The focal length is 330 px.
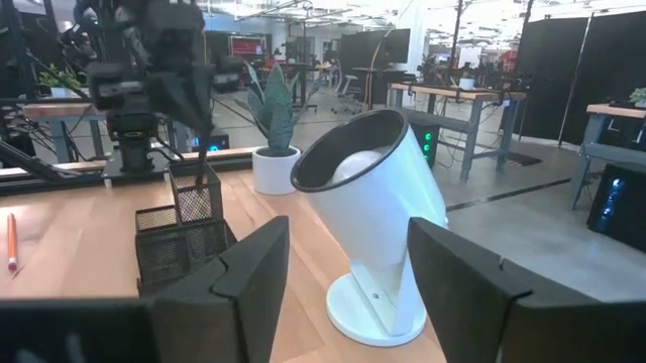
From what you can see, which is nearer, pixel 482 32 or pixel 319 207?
pixel 319 207

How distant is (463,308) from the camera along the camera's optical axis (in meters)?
0.074

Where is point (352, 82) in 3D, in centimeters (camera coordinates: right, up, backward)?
(41.1, 133.8, -441.9)

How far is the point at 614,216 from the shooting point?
225.5 centimetres

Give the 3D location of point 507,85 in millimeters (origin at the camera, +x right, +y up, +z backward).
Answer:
(1864, 974, -3293)

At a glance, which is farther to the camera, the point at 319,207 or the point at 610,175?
the point at 610,175

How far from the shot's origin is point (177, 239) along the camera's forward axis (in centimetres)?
39.6

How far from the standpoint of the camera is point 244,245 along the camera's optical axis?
8.0cm

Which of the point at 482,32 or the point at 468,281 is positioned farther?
the point at 482,32

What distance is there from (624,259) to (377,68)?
119.99 inches

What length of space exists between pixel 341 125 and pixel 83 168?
0.640 m

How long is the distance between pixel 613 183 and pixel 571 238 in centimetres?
53.2

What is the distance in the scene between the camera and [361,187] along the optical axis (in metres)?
0.230

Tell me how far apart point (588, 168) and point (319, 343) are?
10.381 ft

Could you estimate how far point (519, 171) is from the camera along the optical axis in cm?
345.1

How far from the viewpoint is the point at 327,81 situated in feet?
14.559

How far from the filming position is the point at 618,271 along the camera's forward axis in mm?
1826

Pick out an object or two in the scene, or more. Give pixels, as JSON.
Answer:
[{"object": "thin black pen", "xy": [202, 164]}]
